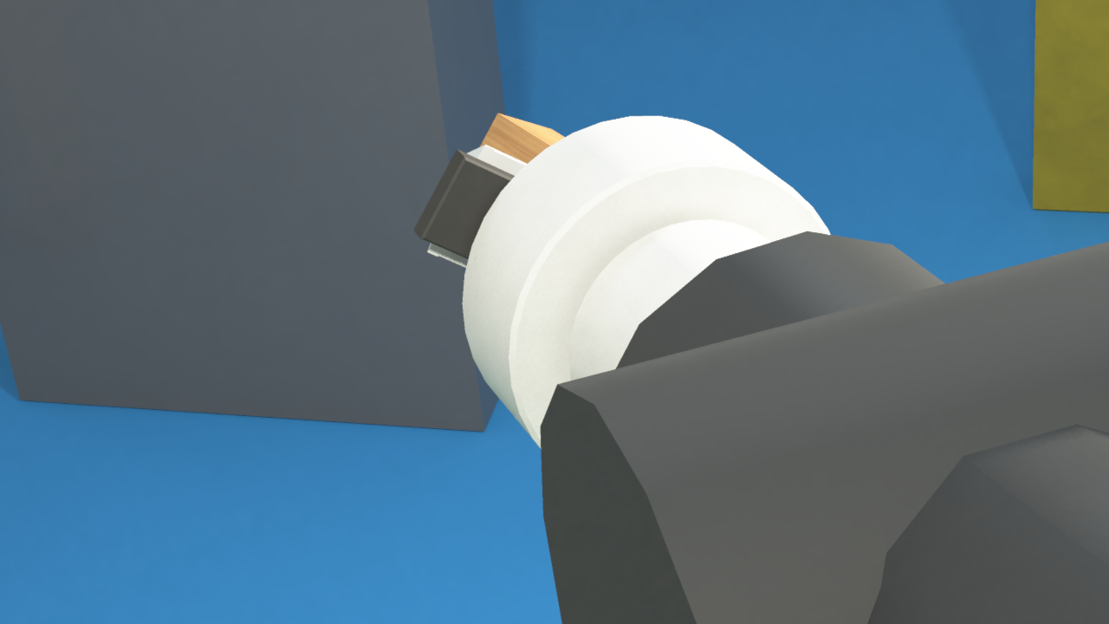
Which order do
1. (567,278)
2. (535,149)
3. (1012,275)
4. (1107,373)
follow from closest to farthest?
(1107,373) → (1012,275) → (567,278) → (535,149)

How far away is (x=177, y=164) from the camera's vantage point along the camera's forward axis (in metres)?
2.141

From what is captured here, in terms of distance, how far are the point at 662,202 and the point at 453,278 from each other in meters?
1.652

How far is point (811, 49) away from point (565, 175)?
230.4cm

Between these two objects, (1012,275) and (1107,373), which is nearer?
(1107,373)

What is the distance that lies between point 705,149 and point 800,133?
2138mm

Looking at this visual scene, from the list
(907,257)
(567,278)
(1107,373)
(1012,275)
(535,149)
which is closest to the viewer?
(1107,373)

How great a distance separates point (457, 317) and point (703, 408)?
180.0 centimetres

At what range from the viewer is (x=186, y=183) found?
2.150m

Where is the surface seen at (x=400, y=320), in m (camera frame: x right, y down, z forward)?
(-0.133, 0.007, 2.178)

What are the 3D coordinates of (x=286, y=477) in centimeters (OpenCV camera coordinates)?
(-23.4, 14.4, 220.2)

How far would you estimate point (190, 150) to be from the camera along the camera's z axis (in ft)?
6.986

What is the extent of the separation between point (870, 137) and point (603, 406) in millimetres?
2264

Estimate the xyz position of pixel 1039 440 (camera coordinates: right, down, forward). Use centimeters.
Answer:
(6.8, 1.8, 35.6)

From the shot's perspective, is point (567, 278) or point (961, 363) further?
point (567, 278)

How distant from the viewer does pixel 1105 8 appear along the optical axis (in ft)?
7.593

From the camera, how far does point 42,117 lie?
2.146m

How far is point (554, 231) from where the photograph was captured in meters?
0.487

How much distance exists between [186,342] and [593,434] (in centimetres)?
190.4

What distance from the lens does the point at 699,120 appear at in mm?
2662

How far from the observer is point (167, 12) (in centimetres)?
205.7

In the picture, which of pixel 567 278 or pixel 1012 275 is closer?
pixel 1012 275

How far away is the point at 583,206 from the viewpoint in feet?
1.597
